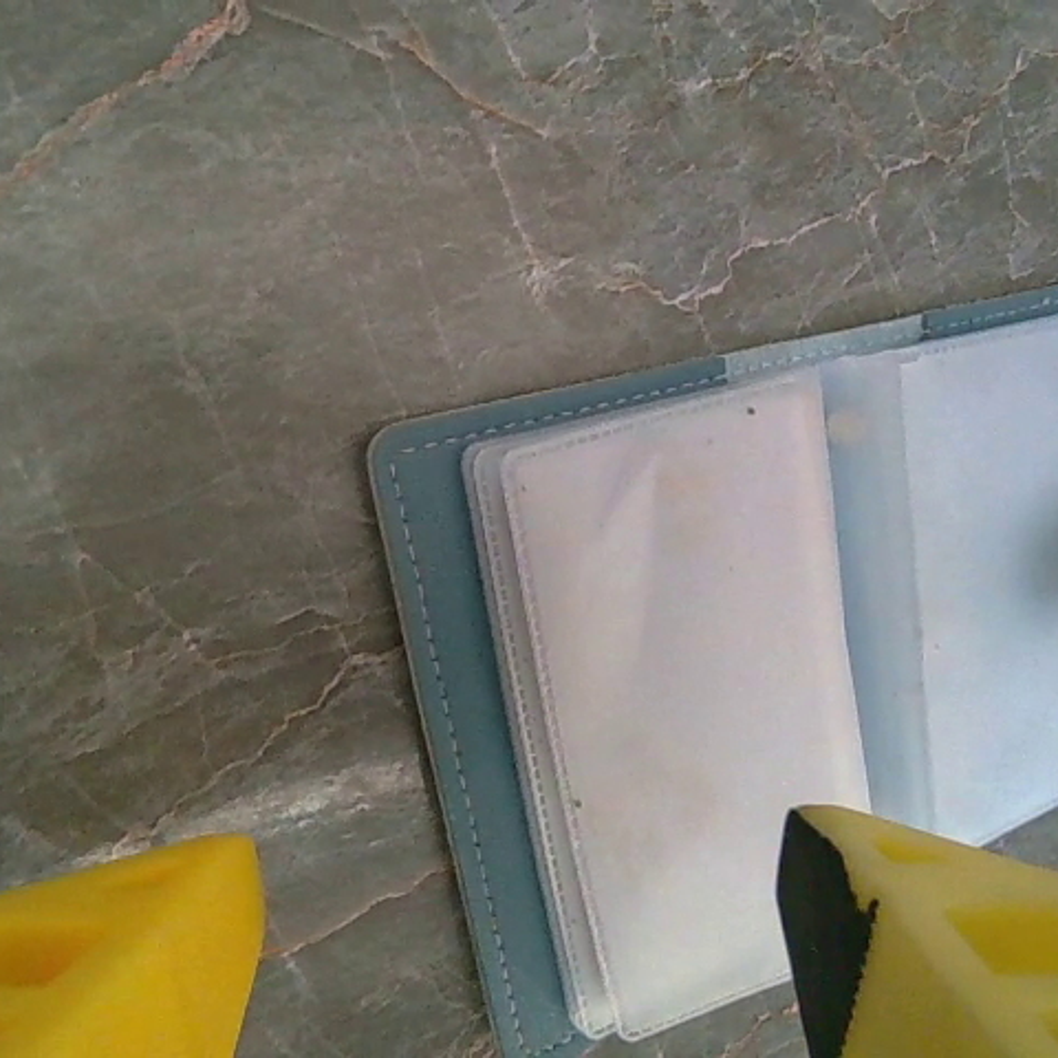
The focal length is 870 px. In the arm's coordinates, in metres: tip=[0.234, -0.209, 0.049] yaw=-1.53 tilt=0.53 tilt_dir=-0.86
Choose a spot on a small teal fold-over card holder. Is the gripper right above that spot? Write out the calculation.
Small teal fold-over card holder: at (783, 664)
Going straight down, the gripper lands at: (411, 733)
Offset right in the picture ~ 0.057 m
Offset up in the picture ~ 0.007 m
Picture right, in the arm's axes = (cos(yaw), sin(yaw)) = (cos(-1.53), sin(-1.53)) = (0.041, -0.999)
Picture up, in the arm's axes = (-sin(yaw), cos(yaw)) = (0.999, 0.041)
Move = offset right * picture right + offset up * picture up = 0.057 * (0.041, -0.999) + 0.007 * (0.999, 0.041) = (0.009, -0.057) m
New position = tip + move = (0.234, -0.209) + (0.009, -0.057) = (0.243, -0.266) m
Length of the move = sqrt(0.009**2 + (-0.057)**2) = 0.058 m
Lined up (within 0.02 m)? 0.058 >= 0.02, so no
